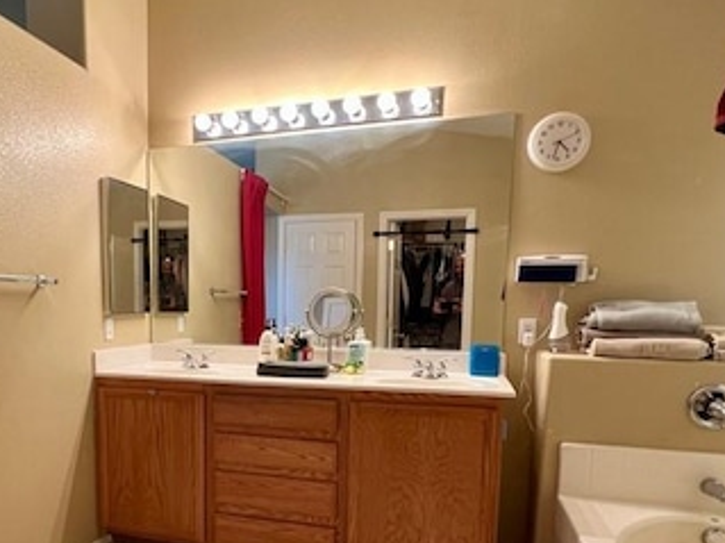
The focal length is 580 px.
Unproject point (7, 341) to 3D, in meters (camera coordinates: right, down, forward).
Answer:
(-1.24, 0.24, 1.80)

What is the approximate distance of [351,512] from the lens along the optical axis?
7.04 ft

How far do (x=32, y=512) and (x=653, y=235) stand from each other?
2.65 metres

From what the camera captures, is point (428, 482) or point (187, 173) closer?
point (428, 482)

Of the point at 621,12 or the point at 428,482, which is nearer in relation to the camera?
the point at 428,482

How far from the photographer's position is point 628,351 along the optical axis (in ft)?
7.44

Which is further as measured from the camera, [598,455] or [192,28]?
[192,28]

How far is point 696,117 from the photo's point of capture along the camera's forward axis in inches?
104

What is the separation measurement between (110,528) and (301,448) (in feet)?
3.27

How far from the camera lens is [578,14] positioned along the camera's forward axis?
8.94ft

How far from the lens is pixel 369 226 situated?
274 centimetres

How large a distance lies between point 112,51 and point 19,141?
839 mm

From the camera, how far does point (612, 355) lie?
2.28 meters

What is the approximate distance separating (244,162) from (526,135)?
1.22m

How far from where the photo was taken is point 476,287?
104 inches

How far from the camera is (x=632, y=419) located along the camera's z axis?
7.34 feet

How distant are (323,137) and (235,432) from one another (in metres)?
1.40

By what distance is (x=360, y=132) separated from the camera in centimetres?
278

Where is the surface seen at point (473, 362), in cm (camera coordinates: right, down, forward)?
(44, 41, 257)

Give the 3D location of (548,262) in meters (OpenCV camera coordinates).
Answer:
(0.69, 0.00, 2.53)

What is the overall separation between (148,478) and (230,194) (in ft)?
4.68
